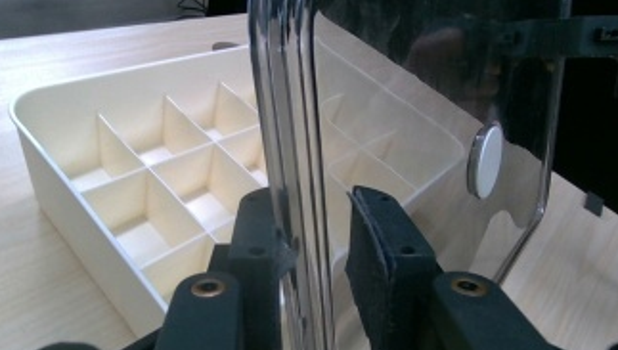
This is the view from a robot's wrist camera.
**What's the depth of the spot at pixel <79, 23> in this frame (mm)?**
roughly 1611 mm

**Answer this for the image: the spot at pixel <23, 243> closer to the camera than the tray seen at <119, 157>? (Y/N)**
Y

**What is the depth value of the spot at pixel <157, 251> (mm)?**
roughly 273 mm

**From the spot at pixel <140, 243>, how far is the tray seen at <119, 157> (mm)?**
roughly 63 mm

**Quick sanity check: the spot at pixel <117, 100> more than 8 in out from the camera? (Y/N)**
Y

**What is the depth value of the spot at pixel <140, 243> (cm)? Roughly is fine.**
roughly 27 cm

